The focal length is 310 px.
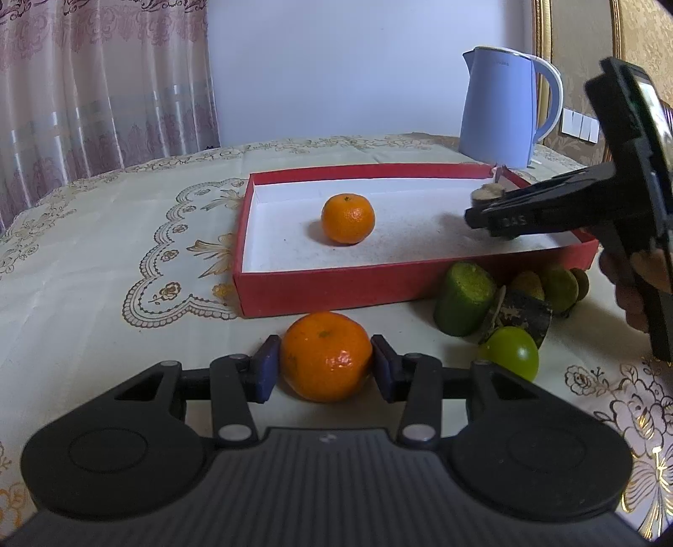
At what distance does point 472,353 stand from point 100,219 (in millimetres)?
430

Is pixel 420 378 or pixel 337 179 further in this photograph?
pixel 337 179

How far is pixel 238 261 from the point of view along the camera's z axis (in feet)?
0.612

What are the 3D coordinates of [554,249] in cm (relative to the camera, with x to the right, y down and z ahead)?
(17.0, -1.3, 19.1)

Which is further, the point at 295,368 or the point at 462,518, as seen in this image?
the point at 295,368

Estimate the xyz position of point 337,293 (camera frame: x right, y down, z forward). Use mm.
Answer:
(6, 15, 185)

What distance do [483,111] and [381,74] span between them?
650 mm

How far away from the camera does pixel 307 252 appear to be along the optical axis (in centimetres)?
24.7

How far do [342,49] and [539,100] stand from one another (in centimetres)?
70.8

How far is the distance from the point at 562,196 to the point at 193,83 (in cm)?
132.5

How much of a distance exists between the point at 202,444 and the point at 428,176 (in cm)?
36.0

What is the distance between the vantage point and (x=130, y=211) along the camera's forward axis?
339 mm

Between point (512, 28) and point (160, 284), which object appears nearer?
point (160, 284)

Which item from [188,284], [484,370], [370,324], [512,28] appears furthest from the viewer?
[512,28]

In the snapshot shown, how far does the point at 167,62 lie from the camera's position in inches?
33.72

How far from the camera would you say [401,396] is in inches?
3.99

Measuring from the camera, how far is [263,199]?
0.327 meters

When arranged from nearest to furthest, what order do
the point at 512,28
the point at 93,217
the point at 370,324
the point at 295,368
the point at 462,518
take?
1. the point at 462,518
2. the point at 295,368
3. the point at 370,324
4. the point at 93,217
5. the point at 512,28

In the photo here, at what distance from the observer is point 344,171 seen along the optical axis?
1.091 feet

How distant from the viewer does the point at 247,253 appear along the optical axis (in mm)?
233

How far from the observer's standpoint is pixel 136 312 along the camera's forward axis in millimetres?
192

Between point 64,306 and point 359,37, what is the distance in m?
1.152

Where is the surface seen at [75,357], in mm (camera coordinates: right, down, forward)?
(-168, 59, 152)
